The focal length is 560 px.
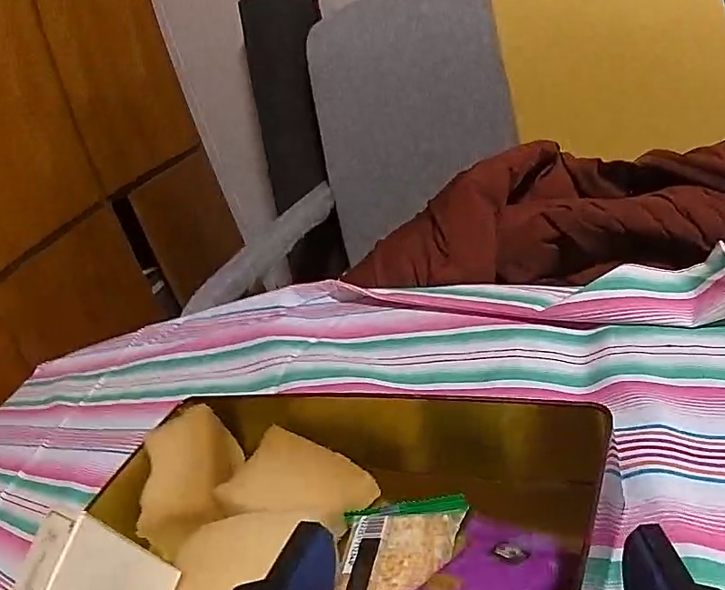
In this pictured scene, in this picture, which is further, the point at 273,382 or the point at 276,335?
the point at 276,335

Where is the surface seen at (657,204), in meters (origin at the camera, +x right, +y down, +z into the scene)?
(0.255, -0.089, 0.443)

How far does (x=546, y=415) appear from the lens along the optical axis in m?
0.219

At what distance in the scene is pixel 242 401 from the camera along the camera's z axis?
0.322m

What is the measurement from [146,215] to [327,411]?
1.122 meters

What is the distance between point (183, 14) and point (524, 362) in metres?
1.379

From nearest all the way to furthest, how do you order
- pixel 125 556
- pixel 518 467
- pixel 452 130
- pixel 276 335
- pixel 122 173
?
pixel 125 556 < pixel 518 467 < pixel 276 335 < pixel 452 130 < pixel 122 173

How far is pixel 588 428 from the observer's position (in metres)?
0.209

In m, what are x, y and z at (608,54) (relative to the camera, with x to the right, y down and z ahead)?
(0.361, -0.395, 0.764)

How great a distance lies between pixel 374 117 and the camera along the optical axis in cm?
98.5

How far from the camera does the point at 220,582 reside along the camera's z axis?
0.625ft

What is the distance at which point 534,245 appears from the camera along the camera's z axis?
0.500 metres

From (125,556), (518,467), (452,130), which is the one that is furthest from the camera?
(452,130)

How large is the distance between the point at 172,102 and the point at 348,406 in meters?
1.332

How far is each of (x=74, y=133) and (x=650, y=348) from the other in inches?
47.47

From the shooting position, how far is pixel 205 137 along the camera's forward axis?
146.8 centimetres

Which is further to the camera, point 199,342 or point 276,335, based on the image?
point 199,342

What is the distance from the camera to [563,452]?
0.737 ft

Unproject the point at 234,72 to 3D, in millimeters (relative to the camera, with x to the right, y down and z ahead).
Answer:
(-344, -571, 1333)

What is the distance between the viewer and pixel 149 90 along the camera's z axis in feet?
4.259

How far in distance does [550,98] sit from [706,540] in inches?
31.28

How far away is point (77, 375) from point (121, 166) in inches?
27.10

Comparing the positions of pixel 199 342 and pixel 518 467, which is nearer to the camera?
pixel 518 467
